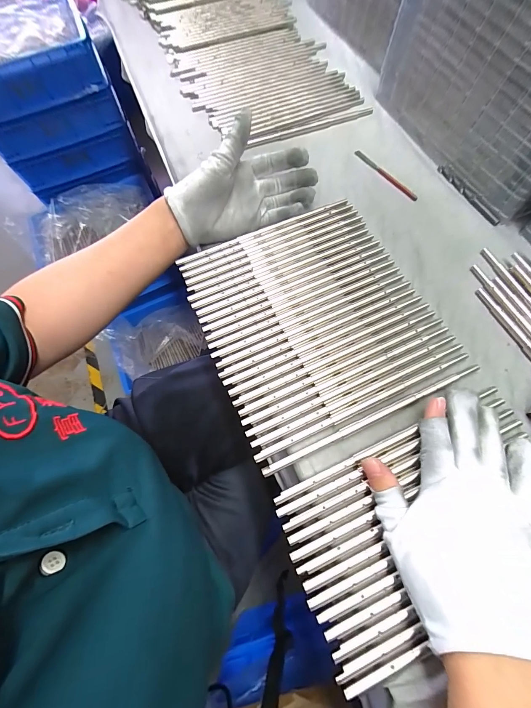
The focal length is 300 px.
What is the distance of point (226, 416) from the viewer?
12.89 inches

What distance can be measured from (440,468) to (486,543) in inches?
1.90

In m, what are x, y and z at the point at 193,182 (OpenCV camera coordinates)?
(-0.071, -0.169, 0.291)

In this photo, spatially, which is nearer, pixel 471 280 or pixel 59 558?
pixel 59 558

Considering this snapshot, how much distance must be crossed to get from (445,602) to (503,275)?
0.983 ft

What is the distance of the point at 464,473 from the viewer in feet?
0.70

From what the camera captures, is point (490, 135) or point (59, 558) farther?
point (490, 135)

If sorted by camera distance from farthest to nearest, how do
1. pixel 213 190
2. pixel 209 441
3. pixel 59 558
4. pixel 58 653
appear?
pixel 209 441 → pixel 213 190 → pixel 59 558 → pixel 58 653

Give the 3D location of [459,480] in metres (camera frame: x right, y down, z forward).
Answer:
(0.139, 0.091, 0.211)

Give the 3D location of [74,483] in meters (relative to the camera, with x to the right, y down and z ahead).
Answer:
(-0.115, 0.078, 0.178)

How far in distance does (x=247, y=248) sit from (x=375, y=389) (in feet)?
0.65

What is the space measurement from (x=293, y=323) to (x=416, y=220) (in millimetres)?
204

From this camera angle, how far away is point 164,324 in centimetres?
95.6

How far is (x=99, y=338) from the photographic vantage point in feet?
2.84

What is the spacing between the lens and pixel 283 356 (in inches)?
10.90

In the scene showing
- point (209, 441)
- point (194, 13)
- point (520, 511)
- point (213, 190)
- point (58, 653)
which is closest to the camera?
point (58, 653)

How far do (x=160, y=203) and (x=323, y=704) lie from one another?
66.4 cm

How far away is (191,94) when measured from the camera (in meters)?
0.44

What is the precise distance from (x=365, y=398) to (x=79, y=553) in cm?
22.4

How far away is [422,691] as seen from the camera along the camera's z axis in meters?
0.19

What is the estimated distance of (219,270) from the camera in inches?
12.46

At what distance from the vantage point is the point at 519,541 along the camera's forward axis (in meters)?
0.19

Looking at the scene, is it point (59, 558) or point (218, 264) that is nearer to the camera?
point (59, 558)
